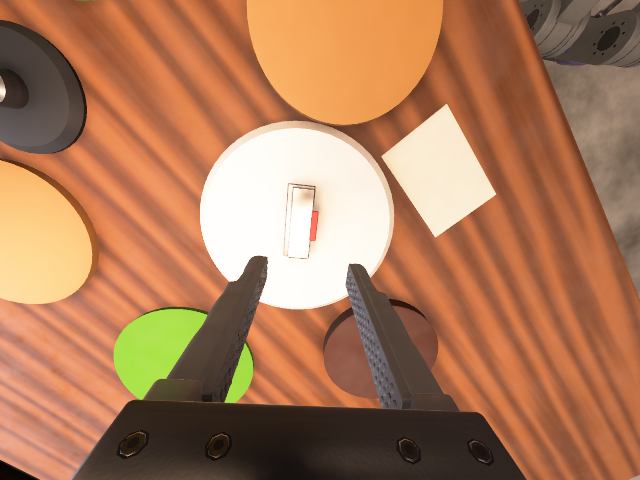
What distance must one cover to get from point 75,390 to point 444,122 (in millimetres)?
642

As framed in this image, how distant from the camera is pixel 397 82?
0.253 meters

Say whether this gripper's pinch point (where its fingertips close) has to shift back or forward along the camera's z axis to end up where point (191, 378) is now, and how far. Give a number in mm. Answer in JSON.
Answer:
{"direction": "back", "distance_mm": 97}

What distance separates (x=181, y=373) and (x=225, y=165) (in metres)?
0.244

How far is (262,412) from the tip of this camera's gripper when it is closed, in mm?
115

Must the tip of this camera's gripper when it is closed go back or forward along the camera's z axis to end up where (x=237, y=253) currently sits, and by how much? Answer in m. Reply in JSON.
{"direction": "forward", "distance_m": 0.138}

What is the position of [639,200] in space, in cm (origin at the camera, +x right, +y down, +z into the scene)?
(144.9, -17.9, 111.2)

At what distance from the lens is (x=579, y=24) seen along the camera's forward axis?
20.17 inches

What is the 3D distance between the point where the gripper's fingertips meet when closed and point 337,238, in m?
0.143

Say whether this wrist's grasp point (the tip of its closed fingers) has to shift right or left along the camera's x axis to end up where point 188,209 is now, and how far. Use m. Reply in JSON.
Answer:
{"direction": "left", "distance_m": 0.152}

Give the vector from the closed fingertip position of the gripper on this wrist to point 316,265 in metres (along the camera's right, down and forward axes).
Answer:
(0.004, 0.012, 0.149)

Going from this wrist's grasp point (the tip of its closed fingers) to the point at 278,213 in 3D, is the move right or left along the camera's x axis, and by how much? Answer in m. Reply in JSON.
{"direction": "left", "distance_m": 0.041}

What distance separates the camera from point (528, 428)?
454 mm

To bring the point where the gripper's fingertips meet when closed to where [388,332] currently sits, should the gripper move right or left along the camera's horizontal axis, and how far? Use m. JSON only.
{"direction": "right", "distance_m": 0.036}

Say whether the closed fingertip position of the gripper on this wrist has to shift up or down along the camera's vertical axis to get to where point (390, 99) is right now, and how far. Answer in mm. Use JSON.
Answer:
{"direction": "up", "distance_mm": 169}

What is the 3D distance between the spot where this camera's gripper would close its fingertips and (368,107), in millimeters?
195

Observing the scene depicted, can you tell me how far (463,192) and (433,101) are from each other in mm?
114

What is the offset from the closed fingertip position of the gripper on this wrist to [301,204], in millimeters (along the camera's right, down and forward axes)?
(-13, -61, 111)

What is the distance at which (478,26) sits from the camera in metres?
0.254

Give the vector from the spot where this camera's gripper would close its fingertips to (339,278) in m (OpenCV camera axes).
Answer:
(0.034, 0.030, 0.156)
